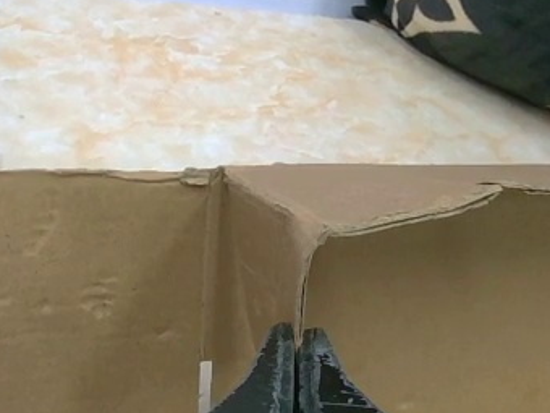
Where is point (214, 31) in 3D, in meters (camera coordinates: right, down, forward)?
(-0.055, -0.158, 0.593)

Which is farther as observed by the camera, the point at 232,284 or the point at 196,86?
the point at 196,86

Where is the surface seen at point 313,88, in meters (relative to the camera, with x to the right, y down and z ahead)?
(0.034, -0.102, 0.560)

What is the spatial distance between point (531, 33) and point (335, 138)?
208mm

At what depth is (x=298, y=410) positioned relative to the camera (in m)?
0.10

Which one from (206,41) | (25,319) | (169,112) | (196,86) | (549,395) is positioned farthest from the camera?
(206,41)

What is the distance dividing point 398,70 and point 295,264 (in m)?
0.53

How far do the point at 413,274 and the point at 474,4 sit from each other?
1.431 feet

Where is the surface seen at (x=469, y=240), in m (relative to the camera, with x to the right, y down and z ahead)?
(0.069, 0.012, 0.220)

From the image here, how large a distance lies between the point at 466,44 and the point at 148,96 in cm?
31.0

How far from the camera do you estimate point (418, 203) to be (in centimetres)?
14.6

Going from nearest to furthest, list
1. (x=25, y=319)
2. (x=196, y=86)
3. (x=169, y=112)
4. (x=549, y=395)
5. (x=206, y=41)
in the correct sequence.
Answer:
(x=25, y=319)
(x=549, y=395)
(x=169, y=112)
(x=196, y=86)
(x=206, y=41)

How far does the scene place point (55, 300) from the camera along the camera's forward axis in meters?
0.17

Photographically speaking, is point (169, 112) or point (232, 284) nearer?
point (232, 284)

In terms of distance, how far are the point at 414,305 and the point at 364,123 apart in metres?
0.34

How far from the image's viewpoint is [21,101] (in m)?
0.45

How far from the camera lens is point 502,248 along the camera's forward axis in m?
0.23

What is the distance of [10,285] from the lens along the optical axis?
0.552ft

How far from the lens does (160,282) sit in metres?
0.18

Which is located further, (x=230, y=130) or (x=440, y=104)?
(x=440, y=104)

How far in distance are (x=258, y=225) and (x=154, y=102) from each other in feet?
1.15

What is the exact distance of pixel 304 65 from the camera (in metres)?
0.59

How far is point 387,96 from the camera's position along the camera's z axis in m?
0.58
